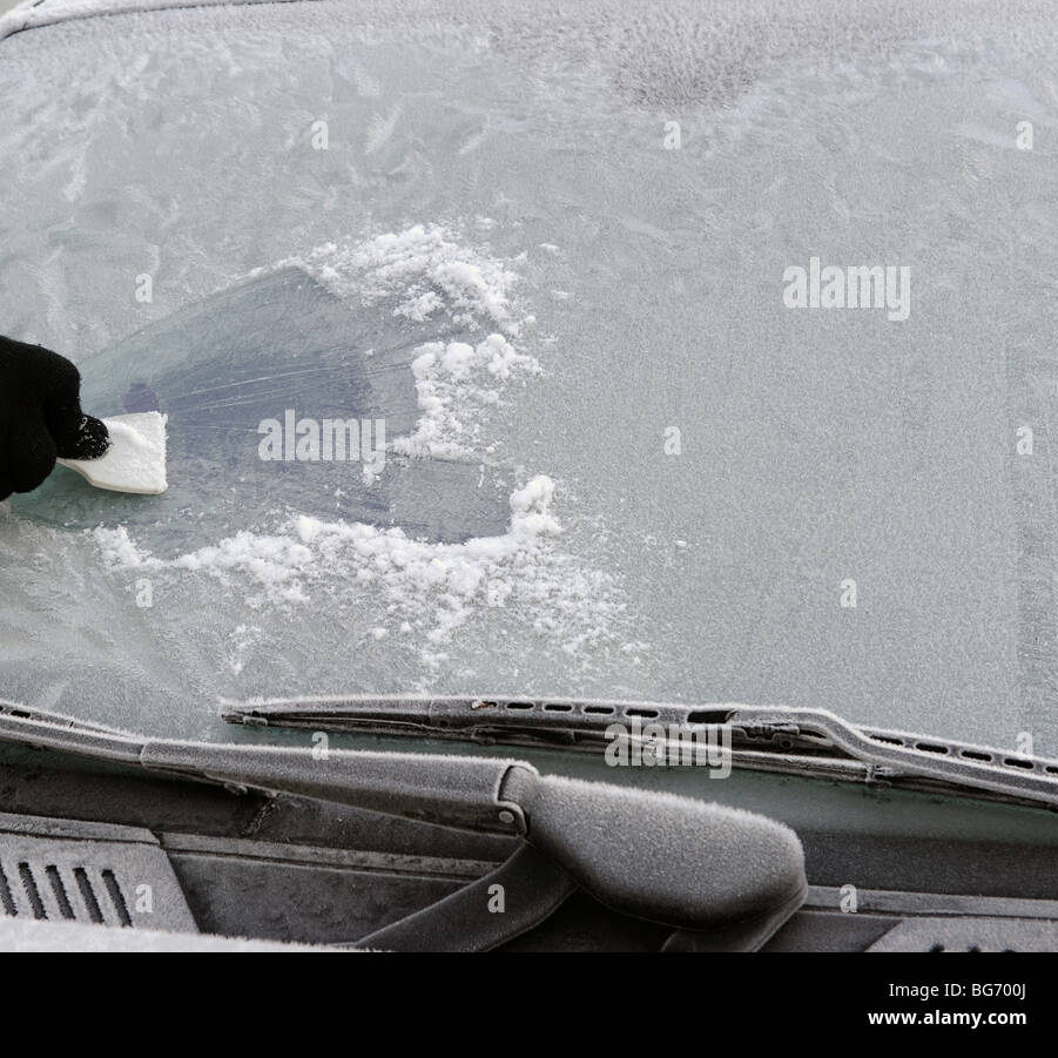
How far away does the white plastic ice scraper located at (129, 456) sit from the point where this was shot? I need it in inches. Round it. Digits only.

51

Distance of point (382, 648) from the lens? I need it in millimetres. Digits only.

1171

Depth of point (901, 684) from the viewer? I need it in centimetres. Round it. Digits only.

111

